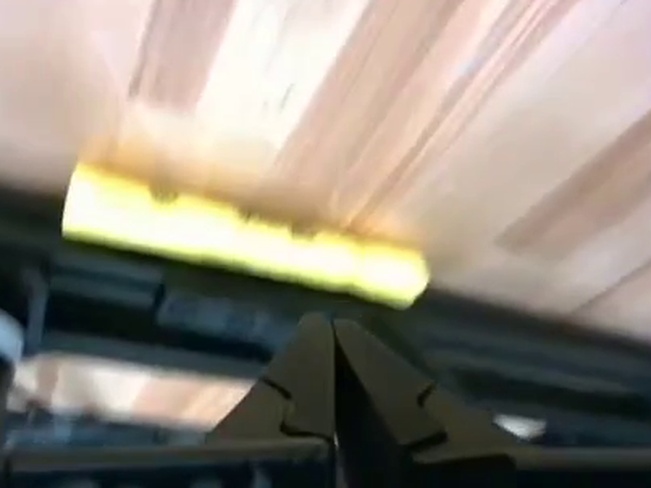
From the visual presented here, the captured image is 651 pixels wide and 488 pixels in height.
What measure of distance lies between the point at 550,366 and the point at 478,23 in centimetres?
17.4

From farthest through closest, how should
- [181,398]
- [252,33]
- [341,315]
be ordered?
[181,398], [341,315], [252,33]

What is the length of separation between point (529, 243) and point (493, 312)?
0.04 meters

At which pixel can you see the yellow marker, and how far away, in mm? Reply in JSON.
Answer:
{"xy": [244, 243], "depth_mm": 161}

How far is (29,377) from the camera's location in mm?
252

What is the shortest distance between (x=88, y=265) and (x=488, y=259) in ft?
0.46

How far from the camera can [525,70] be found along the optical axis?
13.5 centimetres

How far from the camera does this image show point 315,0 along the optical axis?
11.5 cm

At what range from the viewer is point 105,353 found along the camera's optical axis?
190 millimetres

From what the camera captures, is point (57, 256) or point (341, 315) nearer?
point (57, 256)

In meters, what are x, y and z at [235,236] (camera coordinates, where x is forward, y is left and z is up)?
(0.160, 0.028, 0.002)

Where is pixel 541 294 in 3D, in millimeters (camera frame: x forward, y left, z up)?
(225, -90, -21)

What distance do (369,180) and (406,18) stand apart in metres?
0.05

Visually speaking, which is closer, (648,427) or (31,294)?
(31,294)

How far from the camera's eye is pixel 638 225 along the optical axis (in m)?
0.19

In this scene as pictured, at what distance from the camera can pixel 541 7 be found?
0.12 m

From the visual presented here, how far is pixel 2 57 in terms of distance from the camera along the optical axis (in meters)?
0.12

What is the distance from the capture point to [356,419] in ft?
0.27
